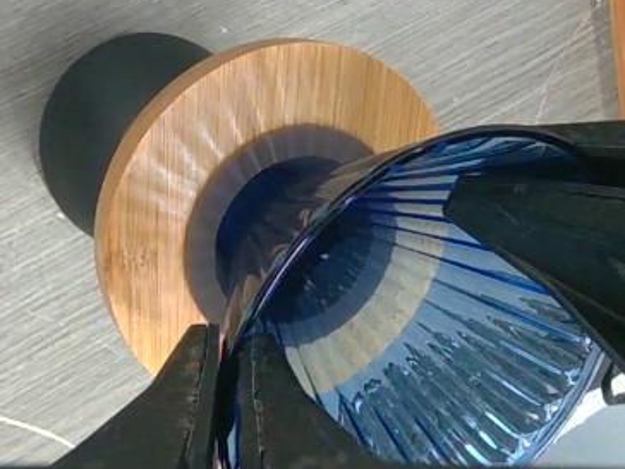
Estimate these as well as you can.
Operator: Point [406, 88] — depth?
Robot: It's 19.4cm away.
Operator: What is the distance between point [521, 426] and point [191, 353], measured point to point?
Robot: That's roughly 9.2cm.
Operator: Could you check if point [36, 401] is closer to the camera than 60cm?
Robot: Yes.
